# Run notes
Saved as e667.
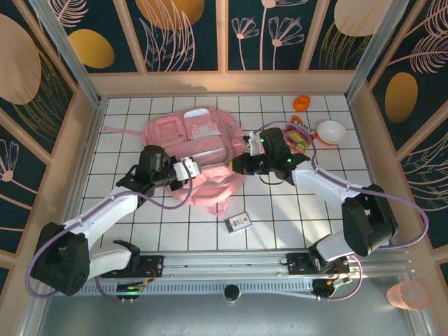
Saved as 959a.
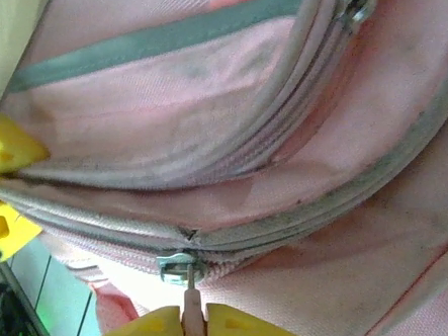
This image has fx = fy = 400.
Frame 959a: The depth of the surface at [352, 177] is 104 mm.
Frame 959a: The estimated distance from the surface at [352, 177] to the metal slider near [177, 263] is 50 mm.
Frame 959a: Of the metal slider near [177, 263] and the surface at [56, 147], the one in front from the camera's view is the metal slider near [177, 263].
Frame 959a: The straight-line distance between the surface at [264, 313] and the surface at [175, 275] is 30 mm.
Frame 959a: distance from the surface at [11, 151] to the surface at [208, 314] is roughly 124 mm
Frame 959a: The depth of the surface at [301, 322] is 117 mm.
